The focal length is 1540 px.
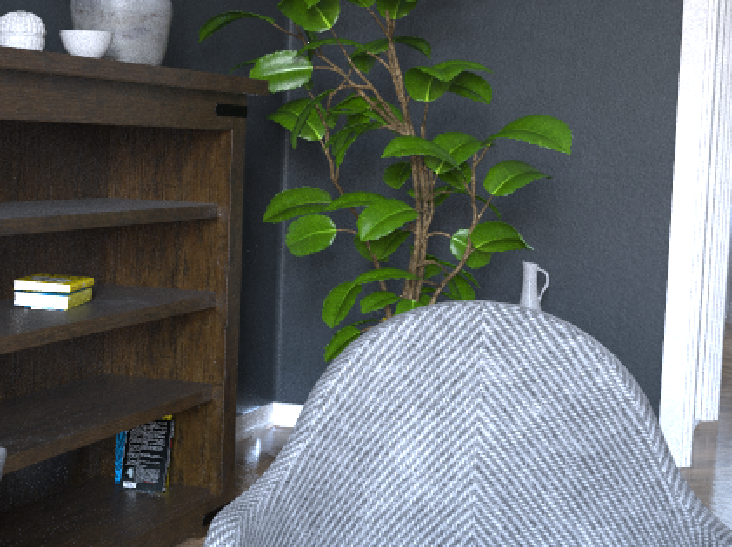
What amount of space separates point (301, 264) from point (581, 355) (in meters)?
3.46

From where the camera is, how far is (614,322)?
5.11 m

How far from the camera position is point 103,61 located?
3152 mm

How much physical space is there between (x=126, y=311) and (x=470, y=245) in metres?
1.03

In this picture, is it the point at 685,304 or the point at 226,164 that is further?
the point at 685,304

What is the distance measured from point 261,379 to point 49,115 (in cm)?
245

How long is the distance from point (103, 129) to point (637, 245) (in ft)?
6.23

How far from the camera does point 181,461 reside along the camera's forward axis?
4.10 meters

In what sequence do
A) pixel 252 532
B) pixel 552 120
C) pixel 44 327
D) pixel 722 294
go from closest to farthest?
pixel 252 532
pixel 44 327
pixel 552 120
pixel 722 294

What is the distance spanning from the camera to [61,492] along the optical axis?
156 inches

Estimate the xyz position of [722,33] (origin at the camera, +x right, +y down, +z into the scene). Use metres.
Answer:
(1.32, -0.89, 5.76)

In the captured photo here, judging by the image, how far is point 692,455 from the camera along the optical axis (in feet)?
17.2

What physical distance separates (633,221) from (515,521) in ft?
10.3

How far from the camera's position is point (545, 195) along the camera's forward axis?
5158mm

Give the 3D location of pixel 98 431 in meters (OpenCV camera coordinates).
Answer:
(-0.59, 0.35, 3.40)

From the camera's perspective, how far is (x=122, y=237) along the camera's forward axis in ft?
13.5

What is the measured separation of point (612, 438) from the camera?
1985 mm

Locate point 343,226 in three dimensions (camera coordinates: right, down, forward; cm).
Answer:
(-8, -16, 539)

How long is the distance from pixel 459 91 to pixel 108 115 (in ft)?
4.48

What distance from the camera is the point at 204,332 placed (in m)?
4.05

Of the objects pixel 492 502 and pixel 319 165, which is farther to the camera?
pixel 319 165

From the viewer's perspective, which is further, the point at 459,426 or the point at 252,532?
the point at 459,426

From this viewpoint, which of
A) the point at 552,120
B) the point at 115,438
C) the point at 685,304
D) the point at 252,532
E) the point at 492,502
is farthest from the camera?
the point at 685,304
